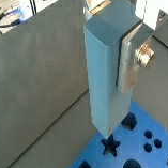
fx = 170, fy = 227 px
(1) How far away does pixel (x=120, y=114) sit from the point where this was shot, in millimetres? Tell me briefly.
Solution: Looking through the camera, pixel (x=120, y=114) is about 185 mm away.
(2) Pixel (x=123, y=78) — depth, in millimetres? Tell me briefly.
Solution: Pixel (x=123, y=78) sits 135 mm from the camera.
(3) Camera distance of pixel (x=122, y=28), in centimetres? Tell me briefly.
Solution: Pixel (x=122, y=28) appears at a camera distance of 12.2 cm.
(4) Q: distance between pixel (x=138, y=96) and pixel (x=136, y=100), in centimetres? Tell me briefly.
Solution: Going straight from pixel (x=138, y=96) to pixel (x=136, y=100) covers 1.2 cm.
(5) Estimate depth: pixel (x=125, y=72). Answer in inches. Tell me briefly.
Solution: The camera sees pixel (x=125, y=72) at a depth of 5.1 in.
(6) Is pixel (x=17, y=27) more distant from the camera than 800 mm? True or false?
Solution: False
